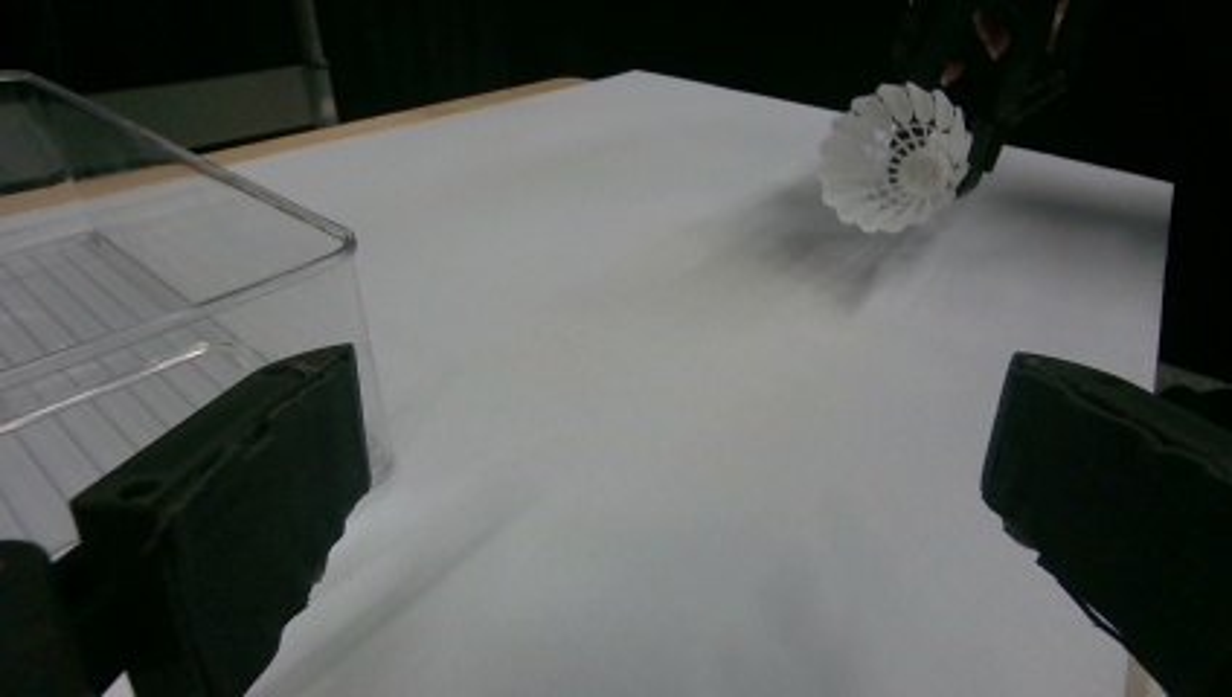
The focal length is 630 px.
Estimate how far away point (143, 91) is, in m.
1.381
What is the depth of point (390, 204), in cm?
36.6
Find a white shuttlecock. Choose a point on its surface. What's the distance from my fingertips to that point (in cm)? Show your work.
Where the fingertips would meet: pixel (669, 390), depth ≈ 11.4 cm
White shuttlecock: pixel (896, 146), depth ≈ 28.9 cm
Ahead = object depth - fingertip depth = 28.9 - 11.4 = 17.5 cm
Right of the fingertips ≈ 11.9 cm
Down from the fingertips ≈ -10.1 cm
Total distance = sqrt(ahead^2 + right^2 + down^2) = sqrt(17.5^2 + 11.9^2 + (-10.1)^2) = 23.4 cm
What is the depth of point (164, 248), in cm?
25.0
